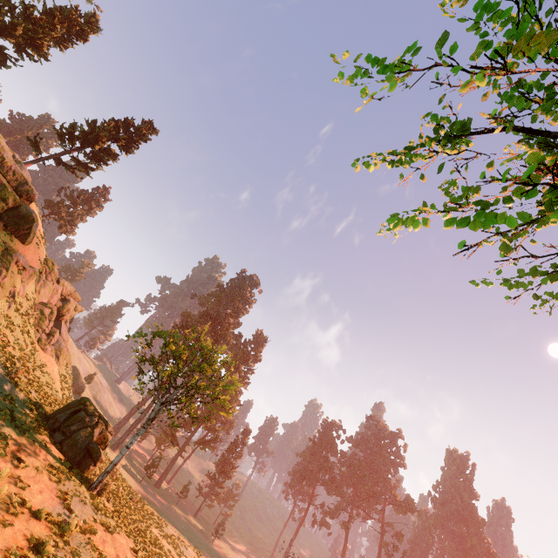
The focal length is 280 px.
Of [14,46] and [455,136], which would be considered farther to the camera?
[14,46]

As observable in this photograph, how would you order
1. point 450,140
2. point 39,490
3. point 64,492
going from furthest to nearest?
point 64,492
point 39,490
point 450,140

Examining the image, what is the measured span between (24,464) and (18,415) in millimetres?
2959

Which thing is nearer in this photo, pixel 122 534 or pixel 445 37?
pixel 445 37

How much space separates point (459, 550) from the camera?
59875mm

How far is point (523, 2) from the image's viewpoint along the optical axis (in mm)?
3732

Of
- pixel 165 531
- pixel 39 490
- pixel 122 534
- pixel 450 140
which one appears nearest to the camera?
pixel 450 140

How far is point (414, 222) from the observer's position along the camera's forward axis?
15.1ft

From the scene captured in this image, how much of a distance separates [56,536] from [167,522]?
85.9ft

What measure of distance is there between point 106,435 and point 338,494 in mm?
59263

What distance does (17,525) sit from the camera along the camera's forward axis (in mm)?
8375

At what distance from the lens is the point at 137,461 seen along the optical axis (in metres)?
49.2

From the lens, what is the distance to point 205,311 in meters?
55.0

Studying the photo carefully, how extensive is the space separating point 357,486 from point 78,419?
65.5m

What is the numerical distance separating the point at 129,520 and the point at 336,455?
53.4 m

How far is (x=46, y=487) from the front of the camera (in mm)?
11234

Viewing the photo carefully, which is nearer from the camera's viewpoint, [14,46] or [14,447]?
[14,447]

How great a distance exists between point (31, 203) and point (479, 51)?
28306 mm

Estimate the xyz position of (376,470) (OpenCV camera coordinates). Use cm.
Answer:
(2102, 4137, 6031)

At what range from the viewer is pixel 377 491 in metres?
57.8

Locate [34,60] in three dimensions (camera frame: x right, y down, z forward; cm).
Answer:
(-2385, -2129, 2720)

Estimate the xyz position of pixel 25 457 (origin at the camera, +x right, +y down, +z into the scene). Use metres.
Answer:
(-10.38, 7.30, 11.43)

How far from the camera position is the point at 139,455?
55.6 metres
